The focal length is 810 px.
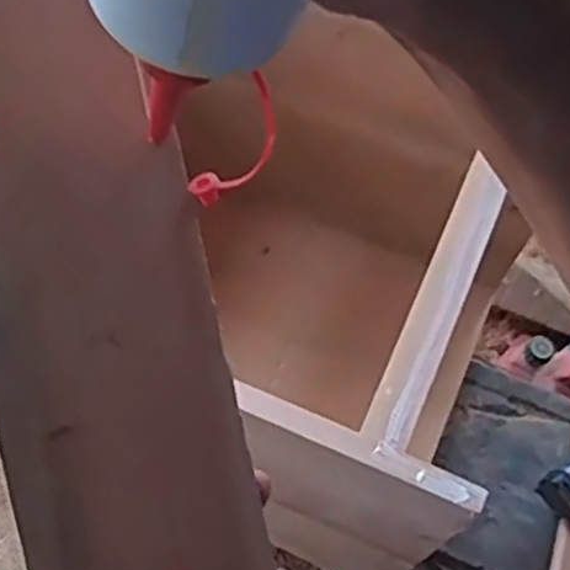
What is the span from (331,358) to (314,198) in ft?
0.732

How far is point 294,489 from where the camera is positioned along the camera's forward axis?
70.7 cm

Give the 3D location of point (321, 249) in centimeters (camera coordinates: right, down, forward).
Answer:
(4.7, -4.5, 112.2)

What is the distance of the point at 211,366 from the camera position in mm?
306

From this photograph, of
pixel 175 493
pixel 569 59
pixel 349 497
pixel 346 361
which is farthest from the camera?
pixel 346 361

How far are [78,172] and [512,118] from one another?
150 millimetres

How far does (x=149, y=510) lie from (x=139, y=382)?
0.048 metres

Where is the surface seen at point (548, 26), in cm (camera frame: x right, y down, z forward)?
(7.7, -7.5, 25.9)

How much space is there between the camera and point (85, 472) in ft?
0.924

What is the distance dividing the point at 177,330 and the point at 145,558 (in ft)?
0.282

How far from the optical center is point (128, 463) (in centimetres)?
29.1

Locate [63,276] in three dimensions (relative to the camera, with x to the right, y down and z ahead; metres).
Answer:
(-0.080, -0.003, 0.287)

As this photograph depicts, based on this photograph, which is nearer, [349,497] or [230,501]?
[230,501]

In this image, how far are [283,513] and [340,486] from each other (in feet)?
0.566

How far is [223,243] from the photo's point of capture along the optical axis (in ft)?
3.555

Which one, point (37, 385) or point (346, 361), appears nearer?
point (37, 385)

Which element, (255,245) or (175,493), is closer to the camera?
(175,493)

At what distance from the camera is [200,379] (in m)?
0.304

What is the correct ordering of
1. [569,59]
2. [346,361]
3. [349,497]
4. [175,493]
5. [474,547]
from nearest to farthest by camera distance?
[569,59] < [175,493] < [349,497] < [474,547] < [346,361]

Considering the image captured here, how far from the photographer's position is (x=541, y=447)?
1.043 m

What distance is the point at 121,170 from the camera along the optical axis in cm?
30.0

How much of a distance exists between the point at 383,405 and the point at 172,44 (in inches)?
16.68

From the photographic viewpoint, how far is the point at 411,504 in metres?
0.611
